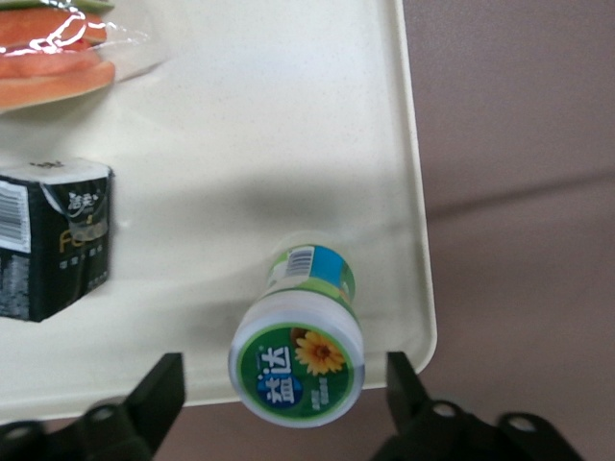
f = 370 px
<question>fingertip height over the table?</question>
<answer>The tips are 74 mm up.</answer>
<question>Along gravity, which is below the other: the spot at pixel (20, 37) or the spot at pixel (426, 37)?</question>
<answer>The spot at pixel (426, 37) is lower.</answer>
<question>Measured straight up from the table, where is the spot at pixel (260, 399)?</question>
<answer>Its height is 85 mm.</answer>
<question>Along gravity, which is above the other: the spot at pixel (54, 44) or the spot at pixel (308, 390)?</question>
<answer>The spot at pixel (308, 390) is higher.</answer>
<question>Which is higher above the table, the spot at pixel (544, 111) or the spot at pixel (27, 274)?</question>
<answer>The spot at pixel (27, 274) is higher.</answer>
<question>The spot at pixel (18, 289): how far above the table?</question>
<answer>It's 58 mm up.</answer>
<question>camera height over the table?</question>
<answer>The camera is at 205 mm.</answer>
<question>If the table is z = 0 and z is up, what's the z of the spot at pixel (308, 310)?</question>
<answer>Its height is 80 mm.</answer>
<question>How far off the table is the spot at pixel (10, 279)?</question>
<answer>Its height is 58 mm.</answer>
